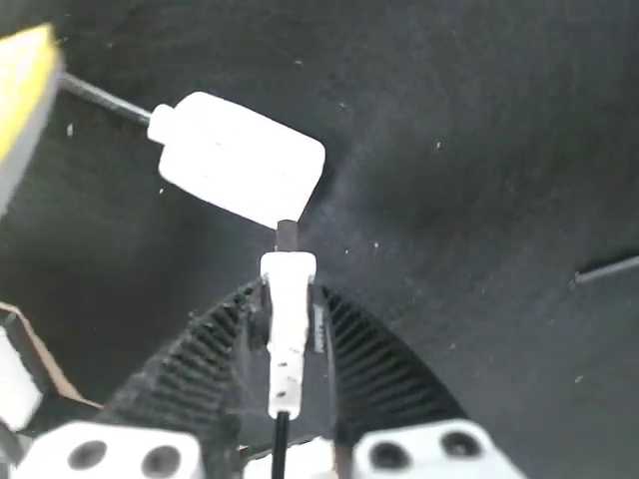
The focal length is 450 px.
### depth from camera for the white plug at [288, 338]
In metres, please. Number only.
0.125

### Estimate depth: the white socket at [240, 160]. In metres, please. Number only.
0.142

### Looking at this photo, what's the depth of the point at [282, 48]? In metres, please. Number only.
0.140

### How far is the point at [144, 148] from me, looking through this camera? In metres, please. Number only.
0.160

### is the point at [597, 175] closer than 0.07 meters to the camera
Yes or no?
no

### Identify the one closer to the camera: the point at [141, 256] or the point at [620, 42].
point at [620, 42]

